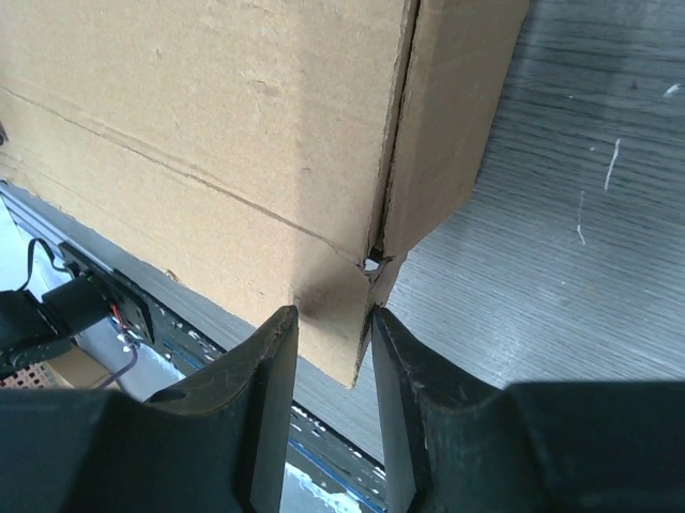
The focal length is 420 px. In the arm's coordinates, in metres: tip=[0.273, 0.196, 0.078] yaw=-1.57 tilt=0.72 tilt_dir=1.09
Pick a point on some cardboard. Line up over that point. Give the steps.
Cardboard: at (260, 144)
Spot straight below the gripper: (330, 311)
Offset right in the image ≈ -0.021 m
Offset up in the image ≈ 0.058 m
Image right, in the arm's axes = (cos(yaw), sin(yaw)) = (cos(-1.57), sin(-1.57)) = (0.001, -1.000)
Image up, in the arm's axes = (-sin(yaw), cos(yaw)) = (1.000, 0.001)
Move = offset right × image right + offset up × image up = -0.021 × (0.001, -1.000) + 0.058 × (1.000, 0.001) = (0.058, 0.021) m
Goal = tip + move = (0.273, 0.196) + (0.058, 0.021) = (0.331, 0.217) m
Distance to move = √(0.058² + 0.021²) = 0.062 m
Lined up to begin with (within 0.02 m)? 0.062 ≥ 0.02, so no
